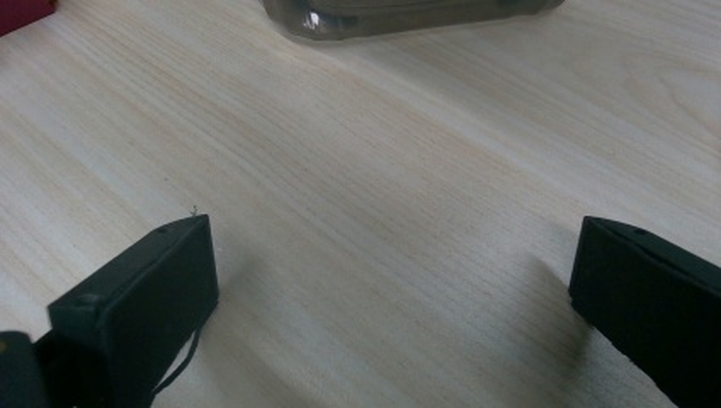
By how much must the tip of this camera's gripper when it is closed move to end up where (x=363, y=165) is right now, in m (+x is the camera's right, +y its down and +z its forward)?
(-0.008, -0.018, 0.003)

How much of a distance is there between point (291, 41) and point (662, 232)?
137 mm

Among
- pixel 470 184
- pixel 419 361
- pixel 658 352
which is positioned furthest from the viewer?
pixel 470 184

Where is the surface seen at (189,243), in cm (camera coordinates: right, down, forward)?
(-3.4, 0.8, 7.3)

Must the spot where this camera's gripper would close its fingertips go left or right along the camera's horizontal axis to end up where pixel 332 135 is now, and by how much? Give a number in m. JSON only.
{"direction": "left", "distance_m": 0.018}

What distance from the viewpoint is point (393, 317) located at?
0.312 feet

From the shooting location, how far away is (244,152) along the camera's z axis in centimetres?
11.8

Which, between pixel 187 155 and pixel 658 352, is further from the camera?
pixel 187 155

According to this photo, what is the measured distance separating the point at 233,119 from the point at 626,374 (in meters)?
0.13

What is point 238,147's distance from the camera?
0.12 meters

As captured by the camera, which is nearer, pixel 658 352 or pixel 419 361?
pixel 658 352

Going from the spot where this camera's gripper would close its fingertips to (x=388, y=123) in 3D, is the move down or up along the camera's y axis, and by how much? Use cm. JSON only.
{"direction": "up", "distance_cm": 3.3}

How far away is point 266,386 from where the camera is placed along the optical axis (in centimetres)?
8.8

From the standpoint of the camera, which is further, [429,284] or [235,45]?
[235,45]

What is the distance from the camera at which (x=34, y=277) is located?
99mm

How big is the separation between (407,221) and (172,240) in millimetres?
62

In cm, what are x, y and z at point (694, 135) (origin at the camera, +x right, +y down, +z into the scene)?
(11.1, -2.3, 12.1)

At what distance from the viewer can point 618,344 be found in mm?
72

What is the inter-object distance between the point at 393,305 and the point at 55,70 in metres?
0.15

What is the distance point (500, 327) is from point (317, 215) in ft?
0.19

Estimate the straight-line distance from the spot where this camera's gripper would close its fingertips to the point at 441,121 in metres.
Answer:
0.04

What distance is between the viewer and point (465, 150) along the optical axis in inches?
4.66

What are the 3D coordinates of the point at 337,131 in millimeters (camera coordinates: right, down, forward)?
(-7, -24, 121)

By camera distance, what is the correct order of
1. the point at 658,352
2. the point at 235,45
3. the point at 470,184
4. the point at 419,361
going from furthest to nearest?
the point at 235,45 > the point at 470,184 > the point at 419,361 > the point at 658,352

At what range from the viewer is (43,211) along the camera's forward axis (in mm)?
108

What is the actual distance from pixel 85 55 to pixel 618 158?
190 millimetres

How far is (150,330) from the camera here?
6.1 cm
